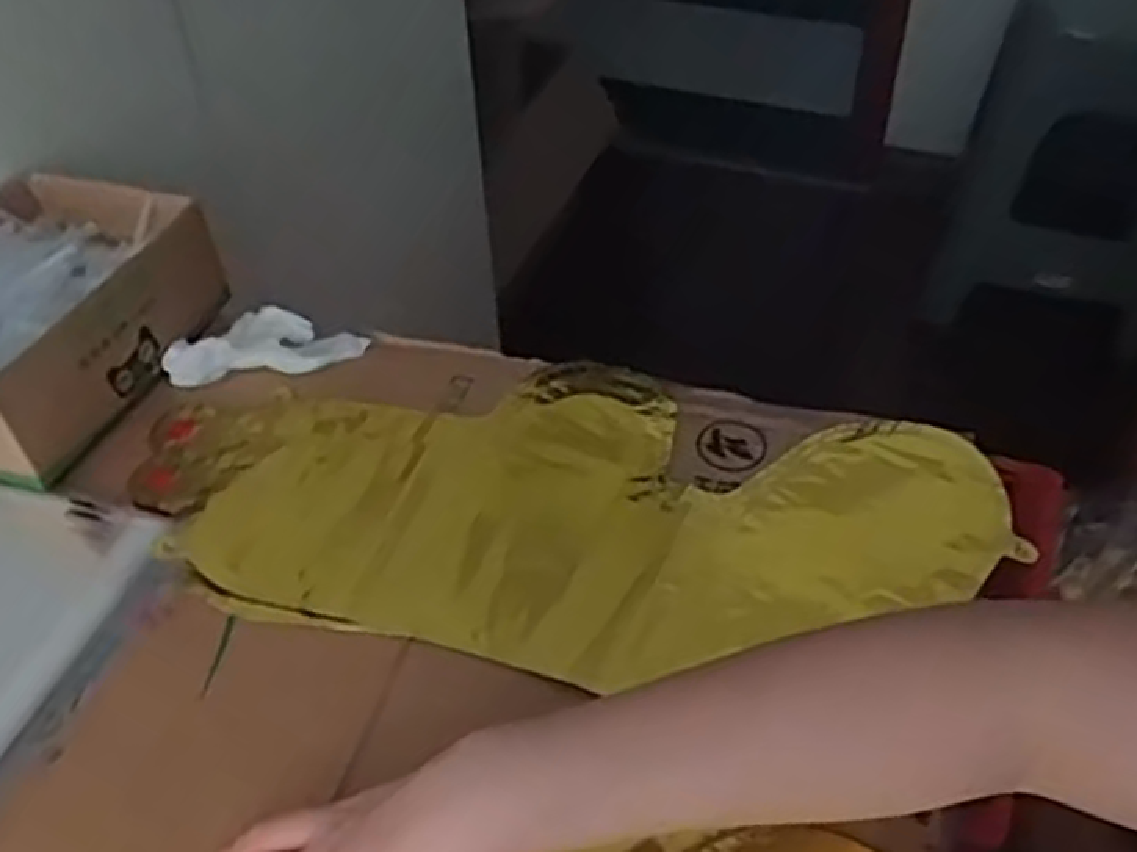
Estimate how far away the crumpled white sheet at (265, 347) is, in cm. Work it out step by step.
Opposite edges: (161, 365), (370, 340)
Real span ≈ 12.3 cm
Apparent span = sqrt((370 - 161)^2 + (365 - 340)^2) = 210 px
Focal length ≈ 1100 px
Depth = focal length * real span / apparent span = 1100 * 12.3 / 210 = 64.4 cm
